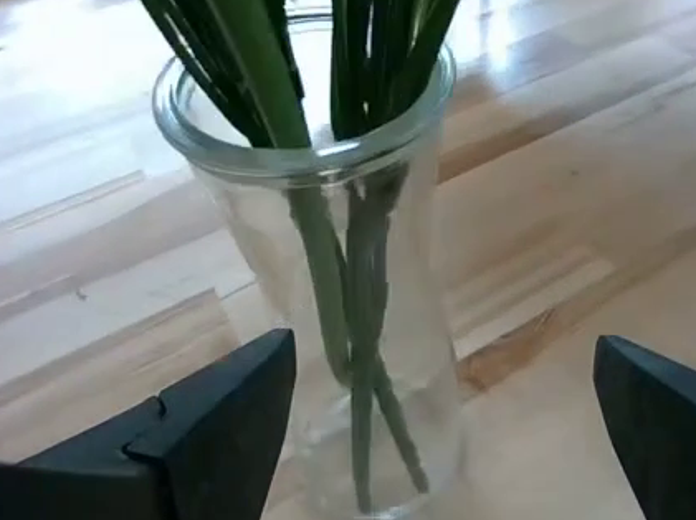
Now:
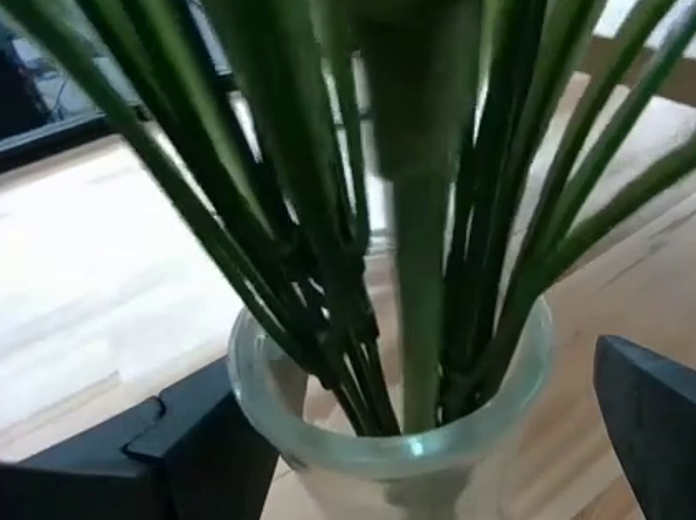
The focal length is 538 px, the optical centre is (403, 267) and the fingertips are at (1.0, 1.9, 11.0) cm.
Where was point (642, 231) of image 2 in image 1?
[645, 93]
